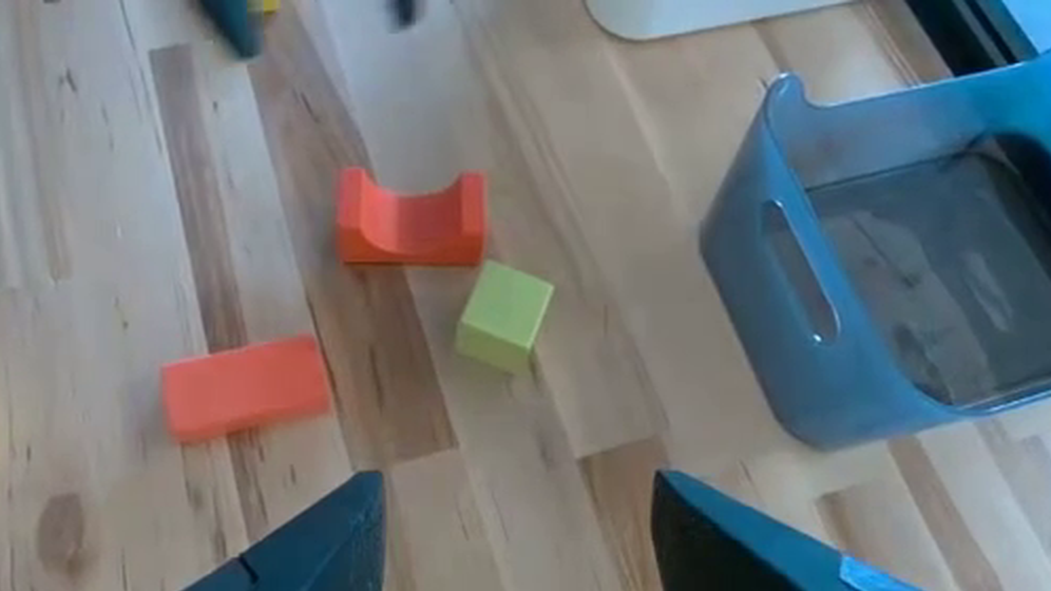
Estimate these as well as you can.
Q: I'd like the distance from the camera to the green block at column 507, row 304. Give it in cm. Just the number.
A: 27.1
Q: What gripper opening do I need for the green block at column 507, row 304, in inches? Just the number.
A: 1.2
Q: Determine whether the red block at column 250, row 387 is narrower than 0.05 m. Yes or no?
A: yes
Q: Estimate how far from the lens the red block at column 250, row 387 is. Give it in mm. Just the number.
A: 264
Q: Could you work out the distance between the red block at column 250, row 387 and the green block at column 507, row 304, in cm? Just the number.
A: 10.5
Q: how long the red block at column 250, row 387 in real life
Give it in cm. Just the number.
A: 6.2
